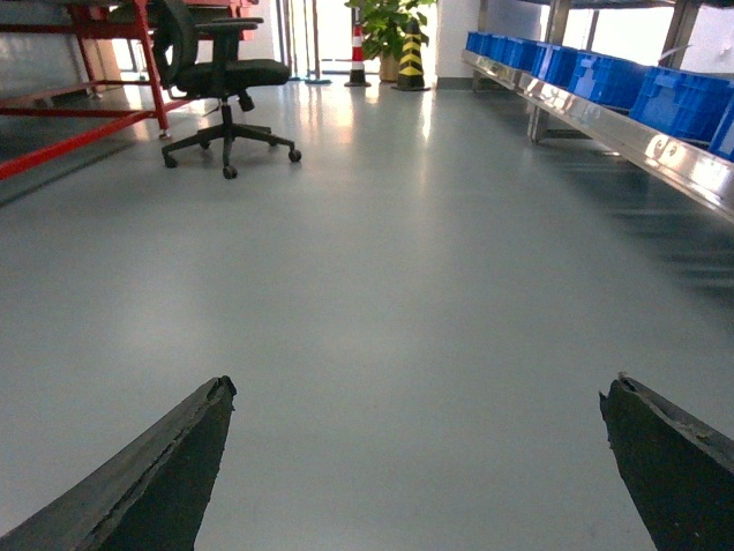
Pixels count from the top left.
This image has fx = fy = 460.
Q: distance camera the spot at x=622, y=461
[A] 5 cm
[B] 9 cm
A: [B] 9 cm
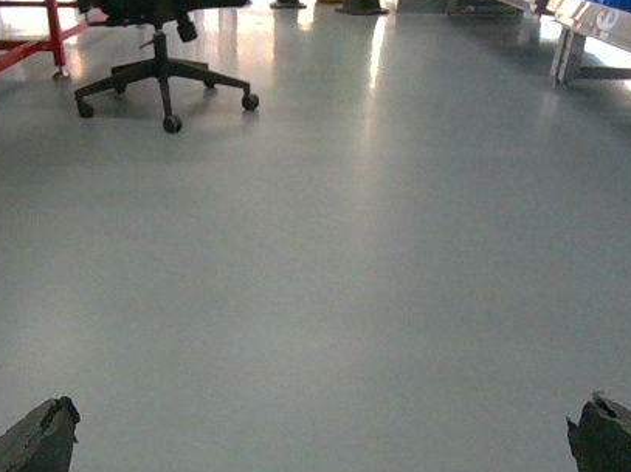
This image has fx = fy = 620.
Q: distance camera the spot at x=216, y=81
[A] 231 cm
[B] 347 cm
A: [A] 231 cm
